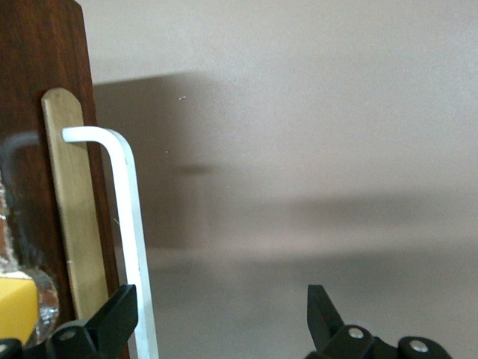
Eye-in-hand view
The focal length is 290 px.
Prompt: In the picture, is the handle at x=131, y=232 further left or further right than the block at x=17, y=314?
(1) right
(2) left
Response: (1) right

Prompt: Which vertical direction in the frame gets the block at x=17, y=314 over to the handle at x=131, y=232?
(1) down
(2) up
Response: (2) up

